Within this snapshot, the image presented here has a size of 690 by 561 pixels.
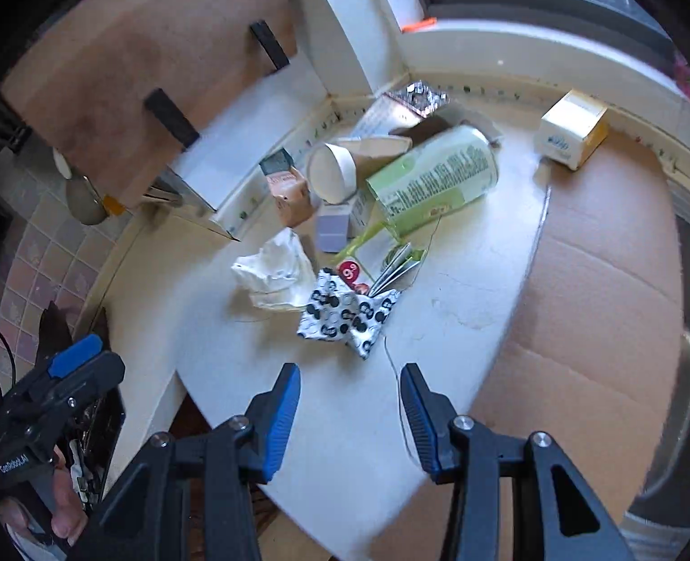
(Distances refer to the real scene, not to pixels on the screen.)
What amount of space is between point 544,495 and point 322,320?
183 millimetres

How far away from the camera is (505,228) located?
0.207m

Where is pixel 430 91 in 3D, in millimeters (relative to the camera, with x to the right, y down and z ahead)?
(116, -265, 304)

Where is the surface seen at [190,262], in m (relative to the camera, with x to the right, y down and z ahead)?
(-0.242, -0.031, 0.385)

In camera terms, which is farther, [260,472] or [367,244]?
[367,244]

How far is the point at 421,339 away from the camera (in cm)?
19.4

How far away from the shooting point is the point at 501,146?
253 mm

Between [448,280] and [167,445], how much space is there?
207mm

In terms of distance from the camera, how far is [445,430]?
0.071 m

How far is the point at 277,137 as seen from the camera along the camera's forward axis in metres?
0.359

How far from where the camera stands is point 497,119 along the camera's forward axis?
0.278 m

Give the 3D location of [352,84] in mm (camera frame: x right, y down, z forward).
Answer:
(10, -299, 343)

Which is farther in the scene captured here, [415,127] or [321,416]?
[415,127]

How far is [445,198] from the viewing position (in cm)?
20.3

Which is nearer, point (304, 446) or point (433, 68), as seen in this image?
point (304, 446)

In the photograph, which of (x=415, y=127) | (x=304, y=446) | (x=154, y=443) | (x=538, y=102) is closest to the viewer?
(x=154, y=443)

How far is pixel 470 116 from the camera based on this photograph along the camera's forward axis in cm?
19.6

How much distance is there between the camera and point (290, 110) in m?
0.352

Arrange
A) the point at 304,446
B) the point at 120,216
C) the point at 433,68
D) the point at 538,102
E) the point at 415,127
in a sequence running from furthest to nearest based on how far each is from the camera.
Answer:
the point at 120,216
the point at 433,68
the point at 538,102
the point at 415,127
the point at 304,446

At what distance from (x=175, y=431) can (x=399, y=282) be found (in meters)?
0.406

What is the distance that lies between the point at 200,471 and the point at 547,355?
0.198 m

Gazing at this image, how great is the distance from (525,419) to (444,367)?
70mm

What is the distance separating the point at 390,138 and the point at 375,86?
0.607 ft
